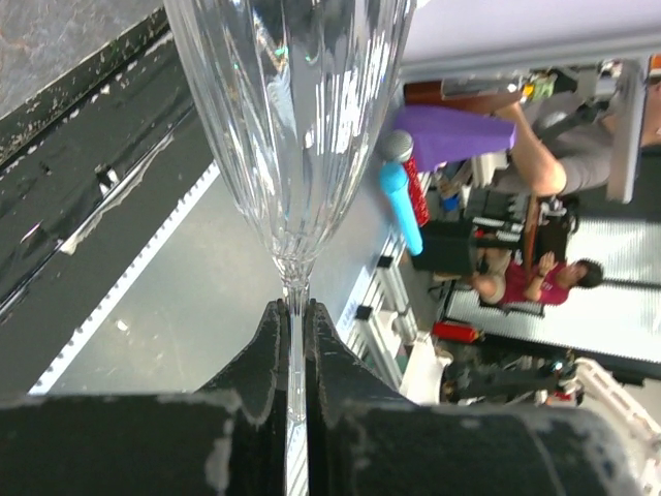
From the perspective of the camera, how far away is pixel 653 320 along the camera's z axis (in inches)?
148.80

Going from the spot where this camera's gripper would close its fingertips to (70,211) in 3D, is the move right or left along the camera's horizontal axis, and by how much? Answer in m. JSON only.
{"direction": "left", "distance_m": 0.177}

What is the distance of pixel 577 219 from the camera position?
13.967 feet

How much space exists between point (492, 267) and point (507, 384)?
2.901 m

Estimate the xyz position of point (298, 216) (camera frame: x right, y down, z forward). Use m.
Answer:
(-0.008, -0.008, 0.107)

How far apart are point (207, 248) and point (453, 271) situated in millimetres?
3208

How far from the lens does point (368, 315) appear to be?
0.751m

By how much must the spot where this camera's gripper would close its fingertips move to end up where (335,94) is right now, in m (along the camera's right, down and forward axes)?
(0.012, -0.052, -0.053)

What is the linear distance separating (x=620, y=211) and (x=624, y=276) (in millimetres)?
607

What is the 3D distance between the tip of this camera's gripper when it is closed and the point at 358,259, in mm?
598

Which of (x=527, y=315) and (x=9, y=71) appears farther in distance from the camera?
(x=527, y=315)

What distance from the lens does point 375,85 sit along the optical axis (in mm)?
99

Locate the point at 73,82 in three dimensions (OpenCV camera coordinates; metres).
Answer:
(-0.184, -0.119, 0.308)

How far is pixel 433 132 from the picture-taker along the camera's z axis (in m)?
0.792

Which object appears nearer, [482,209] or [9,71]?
[9,71]

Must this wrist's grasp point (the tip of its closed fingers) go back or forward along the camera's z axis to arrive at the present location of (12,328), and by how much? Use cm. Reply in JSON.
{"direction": "forward", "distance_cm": 13.3}

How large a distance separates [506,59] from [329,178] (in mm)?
768

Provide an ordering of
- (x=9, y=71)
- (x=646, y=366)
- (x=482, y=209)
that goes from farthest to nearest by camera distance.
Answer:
1. (x=482, y=209)
2. (x=646, y=366)
3. (x=9, y=71)

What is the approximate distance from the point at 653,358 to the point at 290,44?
452.3 centimetres

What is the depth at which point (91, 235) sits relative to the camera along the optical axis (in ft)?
1.067

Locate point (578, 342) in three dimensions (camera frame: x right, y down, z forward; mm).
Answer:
(2105, 805, 3905)

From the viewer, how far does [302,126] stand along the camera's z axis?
9.7 cm

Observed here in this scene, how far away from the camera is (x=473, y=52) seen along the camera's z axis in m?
0.771

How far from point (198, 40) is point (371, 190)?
67.8 cm

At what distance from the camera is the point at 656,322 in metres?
3.768

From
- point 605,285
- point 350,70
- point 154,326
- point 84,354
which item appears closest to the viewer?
point 350,70
